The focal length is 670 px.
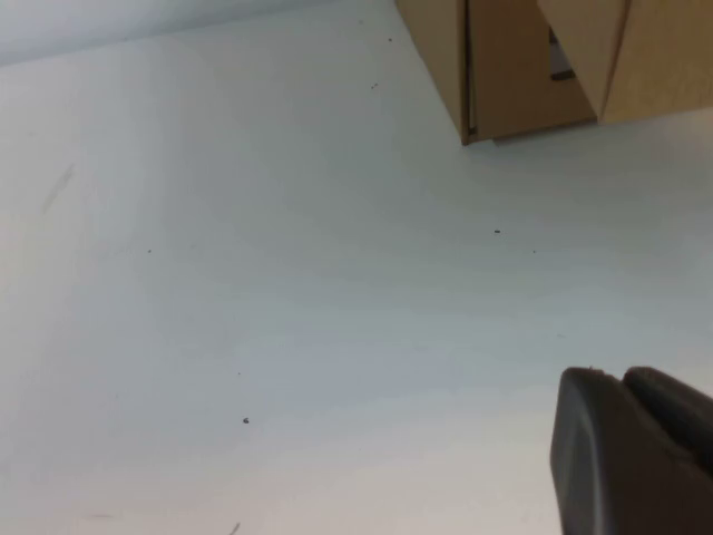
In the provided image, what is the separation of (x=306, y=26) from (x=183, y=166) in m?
0.23

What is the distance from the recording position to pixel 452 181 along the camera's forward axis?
1.211 ft

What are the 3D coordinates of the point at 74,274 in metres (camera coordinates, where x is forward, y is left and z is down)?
(0.350, 0.142, -0.001)

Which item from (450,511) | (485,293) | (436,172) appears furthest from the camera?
(436,172)

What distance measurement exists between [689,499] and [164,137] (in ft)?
1.41

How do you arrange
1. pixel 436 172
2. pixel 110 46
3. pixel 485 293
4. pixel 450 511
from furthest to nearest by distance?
pixel 110 46, pixel 436 172, pixel 485 293, pixel 450 511

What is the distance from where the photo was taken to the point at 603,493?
0.08 metres

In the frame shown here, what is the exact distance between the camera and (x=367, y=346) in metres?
0.28

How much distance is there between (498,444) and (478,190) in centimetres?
15.8

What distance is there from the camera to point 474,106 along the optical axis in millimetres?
379

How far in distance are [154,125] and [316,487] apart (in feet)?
1.04

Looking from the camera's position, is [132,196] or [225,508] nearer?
[225,508]

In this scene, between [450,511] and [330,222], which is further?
[330,222]

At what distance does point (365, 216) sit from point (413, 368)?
10.8 centimetres

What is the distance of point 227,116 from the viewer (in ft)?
1.54

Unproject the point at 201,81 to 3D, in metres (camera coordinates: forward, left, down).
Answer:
(0.520, 0.114, -0.149)

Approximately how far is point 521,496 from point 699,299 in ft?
0.39

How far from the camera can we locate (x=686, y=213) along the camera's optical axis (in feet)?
1.05

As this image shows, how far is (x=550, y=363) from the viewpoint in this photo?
10.47 inches

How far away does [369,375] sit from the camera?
0.27 meters

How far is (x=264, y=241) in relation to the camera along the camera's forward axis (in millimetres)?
349

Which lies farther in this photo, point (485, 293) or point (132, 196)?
point (132, 196)

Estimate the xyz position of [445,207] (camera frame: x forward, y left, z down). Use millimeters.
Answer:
(351, -50, -36)
